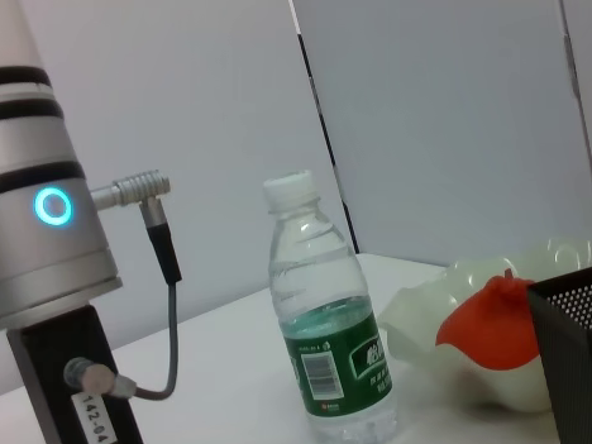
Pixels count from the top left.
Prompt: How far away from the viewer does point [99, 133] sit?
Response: approx. 849mm

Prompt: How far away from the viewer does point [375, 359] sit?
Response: approx. 477mm

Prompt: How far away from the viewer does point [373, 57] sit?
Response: approx. 804mm

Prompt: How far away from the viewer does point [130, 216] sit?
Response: approx. 871mm

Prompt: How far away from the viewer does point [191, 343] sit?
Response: approx. 793mm

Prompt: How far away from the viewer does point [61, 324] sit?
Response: approx. 355mm

